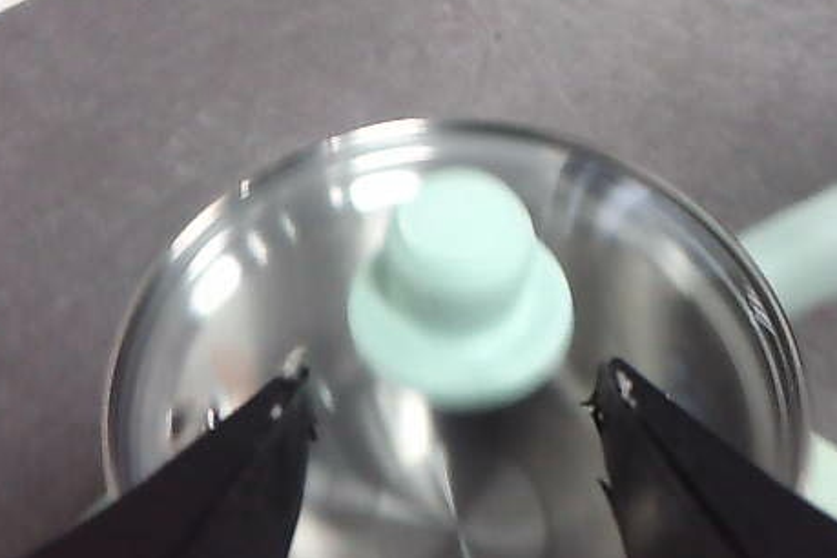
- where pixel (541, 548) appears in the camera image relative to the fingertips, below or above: below
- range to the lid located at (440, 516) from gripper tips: 10.6 cm
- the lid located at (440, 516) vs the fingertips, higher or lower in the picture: lower
